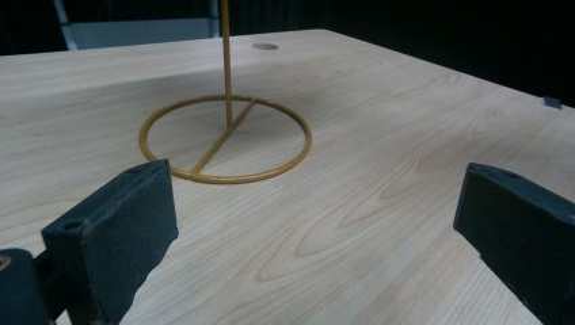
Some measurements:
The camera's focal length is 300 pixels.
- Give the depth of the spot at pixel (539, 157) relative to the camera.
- 0.307 metres
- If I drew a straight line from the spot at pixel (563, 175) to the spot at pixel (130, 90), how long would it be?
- 0.468 metres
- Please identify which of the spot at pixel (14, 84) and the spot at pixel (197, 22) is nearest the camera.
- the spot at pixel (14, 84)
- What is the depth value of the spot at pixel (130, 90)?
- 0.349 metres
